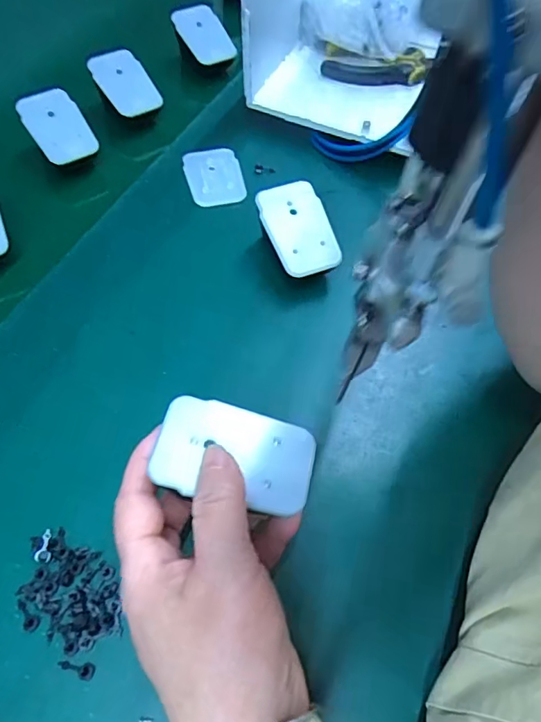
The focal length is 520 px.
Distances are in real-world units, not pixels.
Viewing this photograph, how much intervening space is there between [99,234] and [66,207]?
70 mm

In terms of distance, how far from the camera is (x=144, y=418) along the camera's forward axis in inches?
12.84

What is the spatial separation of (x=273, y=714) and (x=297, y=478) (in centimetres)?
8.9

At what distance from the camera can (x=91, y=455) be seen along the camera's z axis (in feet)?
1.019

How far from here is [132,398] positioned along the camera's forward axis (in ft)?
1.101

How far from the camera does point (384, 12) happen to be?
0.461 metres

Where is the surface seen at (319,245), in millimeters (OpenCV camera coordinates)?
(34, -81, 367)

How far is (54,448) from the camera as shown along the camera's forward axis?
0.312m

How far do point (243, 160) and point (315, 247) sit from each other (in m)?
0.144

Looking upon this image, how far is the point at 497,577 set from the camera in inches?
8.94

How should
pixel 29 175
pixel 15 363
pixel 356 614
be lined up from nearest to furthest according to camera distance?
pixel 356 614 < pixel 15 363 < pixel 29 175

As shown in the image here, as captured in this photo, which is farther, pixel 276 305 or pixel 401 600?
pixel 276 305

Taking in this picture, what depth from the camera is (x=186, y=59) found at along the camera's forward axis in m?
0.556

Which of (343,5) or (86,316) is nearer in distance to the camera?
(86,316)

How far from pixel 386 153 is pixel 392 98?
0.306 feet

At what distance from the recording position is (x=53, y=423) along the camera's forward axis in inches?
12.62

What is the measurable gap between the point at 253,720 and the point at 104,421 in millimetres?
199

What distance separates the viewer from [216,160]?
45.7 cm

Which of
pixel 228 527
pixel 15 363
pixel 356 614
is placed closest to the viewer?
pixel 228 527

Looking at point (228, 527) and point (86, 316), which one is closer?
point (228, 527)

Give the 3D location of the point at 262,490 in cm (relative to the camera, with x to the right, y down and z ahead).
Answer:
(-0.3, 5.6, 22.8)

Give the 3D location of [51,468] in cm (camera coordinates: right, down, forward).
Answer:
(-12.8, 6.2, 30.5)
